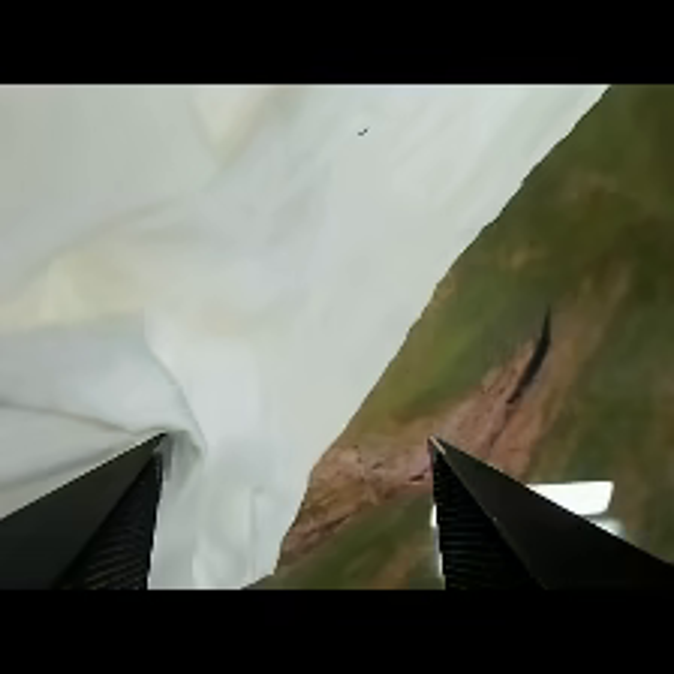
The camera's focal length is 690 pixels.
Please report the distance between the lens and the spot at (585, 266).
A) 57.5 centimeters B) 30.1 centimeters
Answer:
B
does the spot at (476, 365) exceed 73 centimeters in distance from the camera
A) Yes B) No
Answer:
B
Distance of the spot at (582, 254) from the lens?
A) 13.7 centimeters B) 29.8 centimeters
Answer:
B
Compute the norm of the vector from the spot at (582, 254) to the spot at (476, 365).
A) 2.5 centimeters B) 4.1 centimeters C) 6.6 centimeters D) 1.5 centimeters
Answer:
C
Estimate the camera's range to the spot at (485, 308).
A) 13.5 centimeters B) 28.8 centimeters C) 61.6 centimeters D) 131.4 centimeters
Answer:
B
